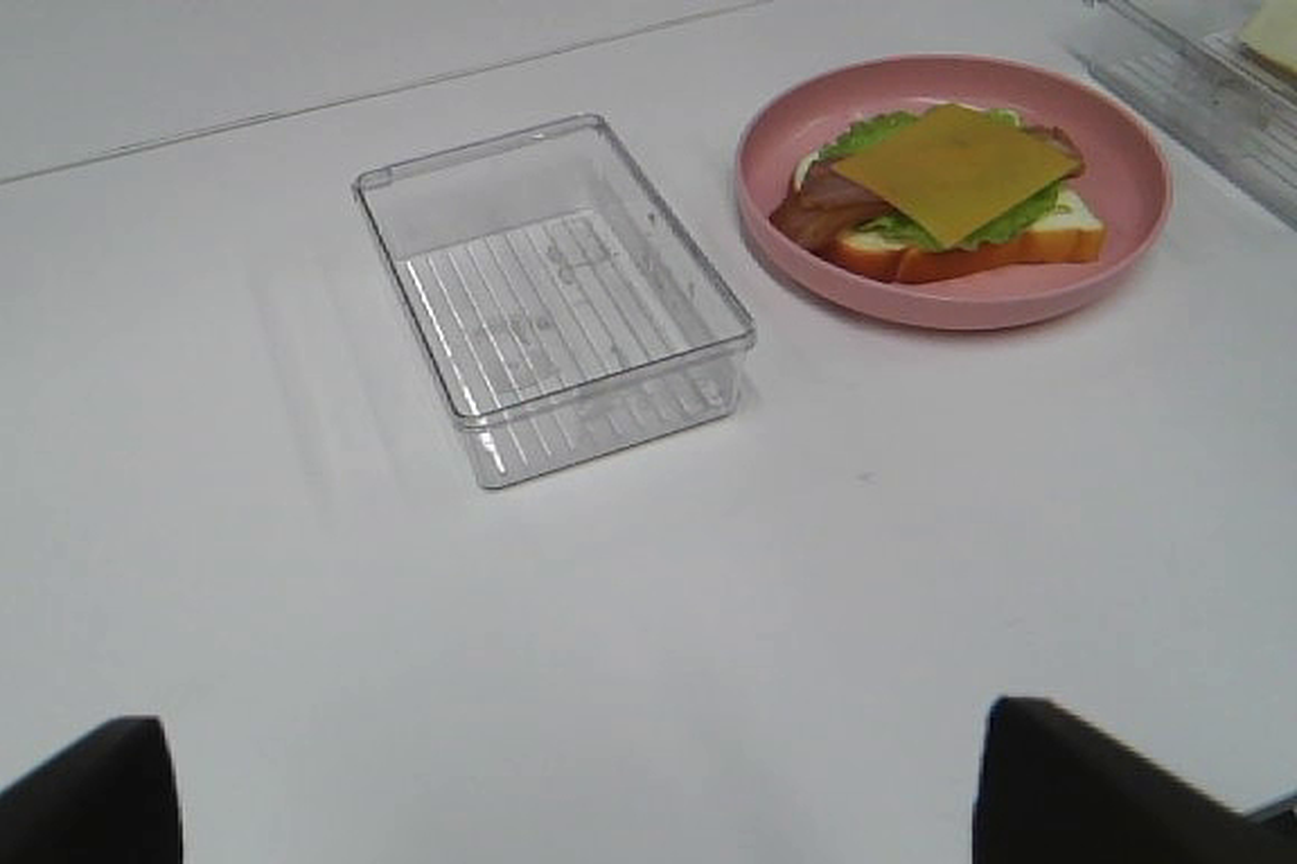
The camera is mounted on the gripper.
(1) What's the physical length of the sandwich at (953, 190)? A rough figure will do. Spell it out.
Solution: fifteen centimetres
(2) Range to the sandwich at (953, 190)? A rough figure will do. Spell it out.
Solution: fifty-four centimetres
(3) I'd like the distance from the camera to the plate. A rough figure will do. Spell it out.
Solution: fifty-six centimetres
